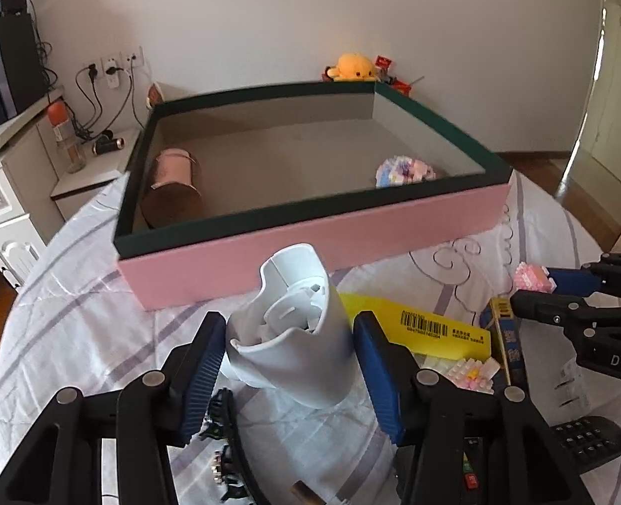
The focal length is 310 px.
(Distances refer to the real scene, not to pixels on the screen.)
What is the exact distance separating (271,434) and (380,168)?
0.703 feet

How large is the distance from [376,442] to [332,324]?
72 millimetres

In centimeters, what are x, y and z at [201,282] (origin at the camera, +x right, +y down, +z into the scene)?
(-6.3, 1.8, 16.9)

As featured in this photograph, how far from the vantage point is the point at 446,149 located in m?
0.270

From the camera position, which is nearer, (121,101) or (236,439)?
(236,439)

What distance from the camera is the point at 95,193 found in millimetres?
817

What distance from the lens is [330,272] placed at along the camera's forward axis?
200 mm

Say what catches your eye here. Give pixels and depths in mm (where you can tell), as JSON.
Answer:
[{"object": "pink roll", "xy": [172, 185], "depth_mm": 189}, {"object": "pastel block model", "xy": [404, 173], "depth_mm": 240}, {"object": "white plastic housing", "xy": [295, 340], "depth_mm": 95}, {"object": "pink box", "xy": [319, 240]}]

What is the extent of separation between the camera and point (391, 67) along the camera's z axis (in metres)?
1.234

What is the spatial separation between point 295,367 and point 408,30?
154.9 centimetres

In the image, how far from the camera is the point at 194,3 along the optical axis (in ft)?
2.622

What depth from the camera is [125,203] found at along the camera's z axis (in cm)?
16.0

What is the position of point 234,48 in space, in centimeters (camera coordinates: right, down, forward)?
(-28.4, -79.5, 98.3)

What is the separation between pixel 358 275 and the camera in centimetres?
19.9

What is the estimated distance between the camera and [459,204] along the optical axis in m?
0.196

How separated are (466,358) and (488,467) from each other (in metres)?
0.109

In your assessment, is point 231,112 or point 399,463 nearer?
point 399,463

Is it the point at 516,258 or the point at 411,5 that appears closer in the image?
the point at 516,258
